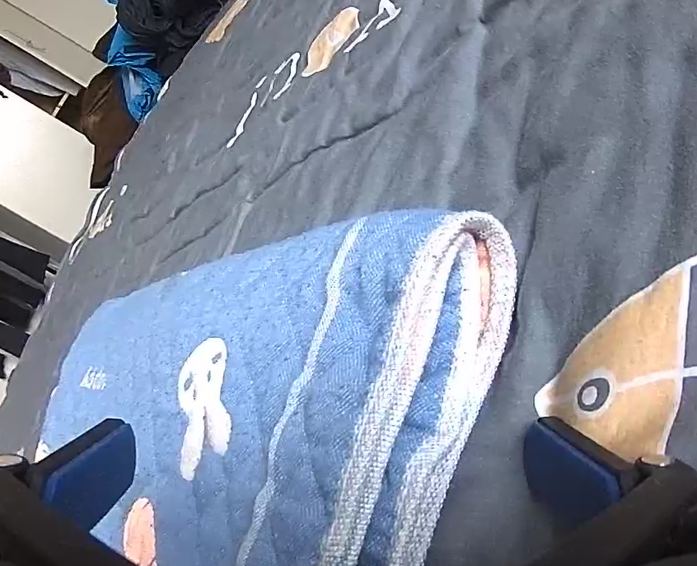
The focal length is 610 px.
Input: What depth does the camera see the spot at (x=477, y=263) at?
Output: 0.164 m
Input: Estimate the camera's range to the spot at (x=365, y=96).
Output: 0.321 m
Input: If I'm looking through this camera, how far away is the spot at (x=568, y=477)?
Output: 0.106 m
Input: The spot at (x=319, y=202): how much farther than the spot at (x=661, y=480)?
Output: 0.220 m
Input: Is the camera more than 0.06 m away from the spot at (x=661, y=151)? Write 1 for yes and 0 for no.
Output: 1
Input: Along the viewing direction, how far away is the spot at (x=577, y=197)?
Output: 0.158 m
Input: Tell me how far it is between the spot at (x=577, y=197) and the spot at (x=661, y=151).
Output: 0.028 m
